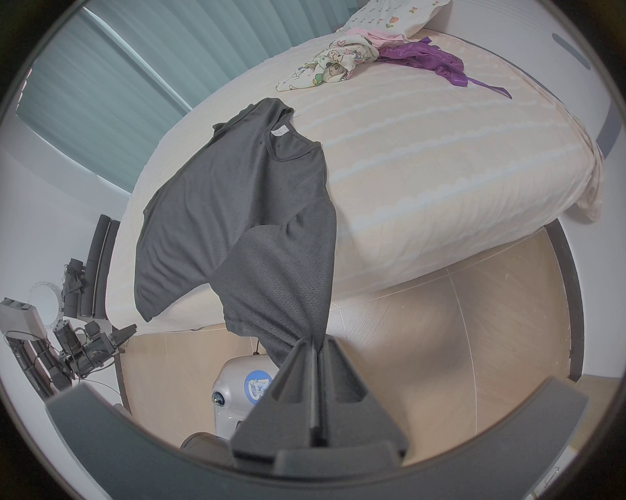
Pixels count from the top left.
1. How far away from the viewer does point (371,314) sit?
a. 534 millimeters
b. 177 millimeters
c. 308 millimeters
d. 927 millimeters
a
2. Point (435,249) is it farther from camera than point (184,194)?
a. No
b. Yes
a
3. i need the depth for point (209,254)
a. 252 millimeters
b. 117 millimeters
a
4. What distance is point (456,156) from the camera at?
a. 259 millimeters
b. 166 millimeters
b
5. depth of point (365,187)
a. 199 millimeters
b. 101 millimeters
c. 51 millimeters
a
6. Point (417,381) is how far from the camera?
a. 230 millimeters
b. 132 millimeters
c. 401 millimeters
c
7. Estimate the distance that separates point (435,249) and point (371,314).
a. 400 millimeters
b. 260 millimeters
a
